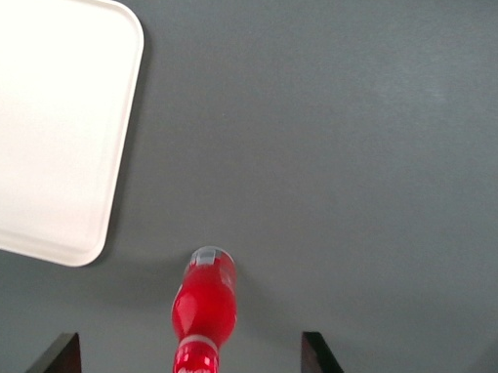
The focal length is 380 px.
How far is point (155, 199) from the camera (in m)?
0.398
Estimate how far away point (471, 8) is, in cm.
35.7
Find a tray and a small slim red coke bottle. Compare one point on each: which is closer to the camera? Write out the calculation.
Tray: at (16, 68), depth ≈ 37.6 cm
Small slim red coke bottle: at (204, 305), depth ≈ 28.1 cm
Depths: 28.1 < 37.6
Closer to the camera: small slim red coke bottle
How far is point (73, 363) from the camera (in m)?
0.137
